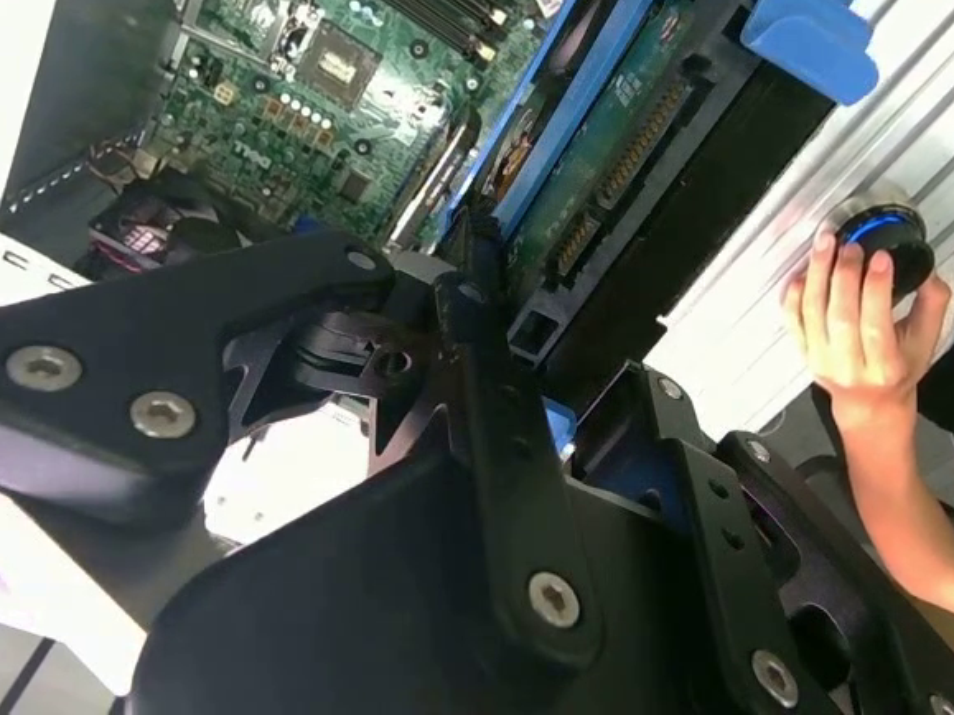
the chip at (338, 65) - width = 4cm
